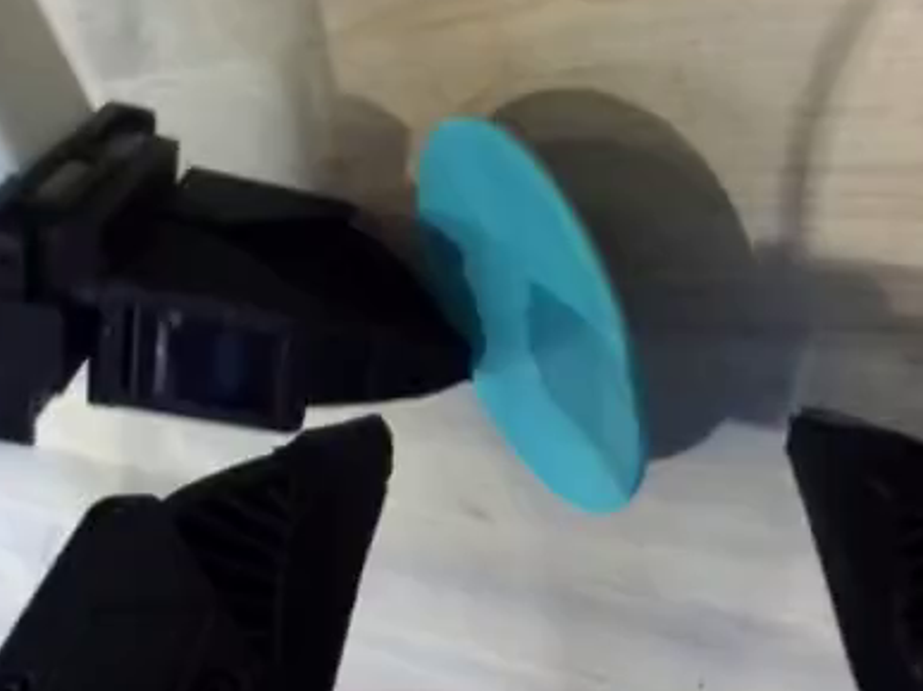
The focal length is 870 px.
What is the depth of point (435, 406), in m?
0.32
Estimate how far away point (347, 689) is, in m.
0.42
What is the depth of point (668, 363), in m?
0.26
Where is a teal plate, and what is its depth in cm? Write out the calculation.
Position in the image: (516, 270)
Endpoints: (451, 120), (616, 508)
Size in the image = sqrt((616 - 451)^2 + (508 - 120)^2) = 422 px
True size: about 11.2 cm
Depth = focal length * true size / size in the image = 870 * 11.2 / 422 = 23.1 cm
